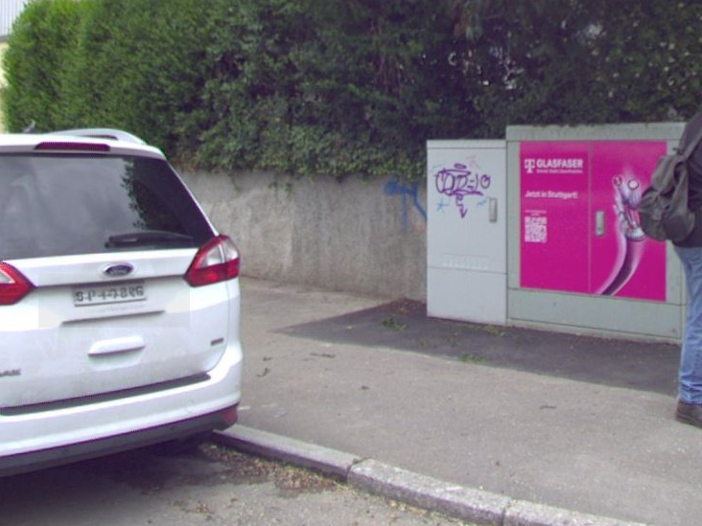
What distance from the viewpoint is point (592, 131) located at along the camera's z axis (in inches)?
267

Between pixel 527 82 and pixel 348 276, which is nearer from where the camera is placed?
pixel 527 82

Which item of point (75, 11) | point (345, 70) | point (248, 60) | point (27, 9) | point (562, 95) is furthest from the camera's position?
point (27, 9)

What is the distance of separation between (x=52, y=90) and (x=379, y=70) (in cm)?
633

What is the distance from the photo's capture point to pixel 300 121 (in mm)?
9590

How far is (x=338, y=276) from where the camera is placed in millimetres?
9248

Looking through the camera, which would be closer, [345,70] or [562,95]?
[562,95]

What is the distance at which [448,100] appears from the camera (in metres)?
8.09

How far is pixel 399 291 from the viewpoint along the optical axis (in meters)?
8.75

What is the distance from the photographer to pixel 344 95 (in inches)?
360

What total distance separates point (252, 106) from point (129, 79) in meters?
1.87

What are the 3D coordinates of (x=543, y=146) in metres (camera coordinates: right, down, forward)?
(1.43, -0.84, 7.02)

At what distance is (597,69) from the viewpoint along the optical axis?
262 inches

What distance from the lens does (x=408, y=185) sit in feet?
27.9

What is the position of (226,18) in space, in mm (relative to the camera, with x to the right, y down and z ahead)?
(-1307, -2500, 9926)

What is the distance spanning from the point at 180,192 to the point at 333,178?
4.66 metres

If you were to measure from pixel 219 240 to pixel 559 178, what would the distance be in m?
3.28

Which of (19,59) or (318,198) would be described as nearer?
(318,198)

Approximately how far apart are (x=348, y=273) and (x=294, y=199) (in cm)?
102

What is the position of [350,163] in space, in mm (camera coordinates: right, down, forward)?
(4, -896, 8809)

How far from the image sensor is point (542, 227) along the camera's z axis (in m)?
7.07

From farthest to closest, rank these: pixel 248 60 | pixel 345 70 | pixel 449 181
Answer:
pixel 248 60 → pixel 345 70 → pixel 449 181

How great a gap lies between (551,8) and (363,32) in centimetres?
245
